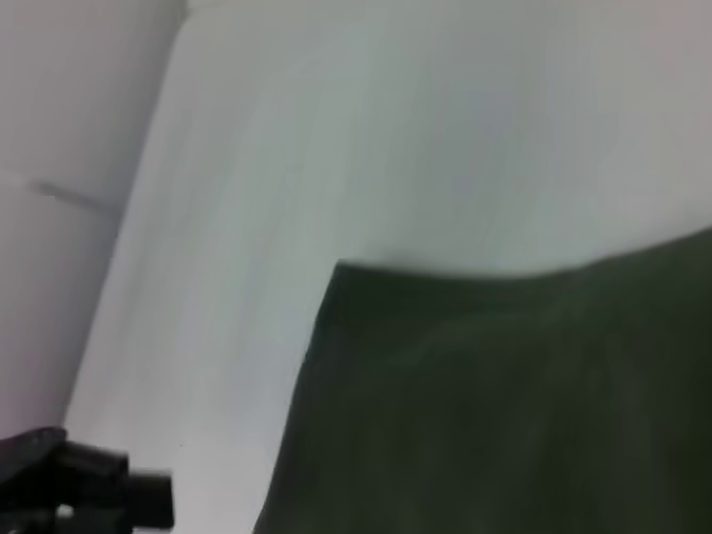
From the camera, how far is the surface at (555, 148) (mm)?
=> 341 millimeters
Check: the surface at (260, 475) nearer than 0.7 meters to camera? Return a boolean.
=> True
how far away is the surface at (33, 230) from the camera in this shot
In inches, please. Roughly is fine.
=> 31 inches
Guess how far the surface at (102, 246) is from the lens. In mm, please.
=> 819 millimeters
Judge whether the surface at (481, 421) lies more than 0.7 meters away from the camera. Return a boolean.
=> False
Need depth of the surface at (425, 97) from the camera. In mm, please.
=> 427 millimeters
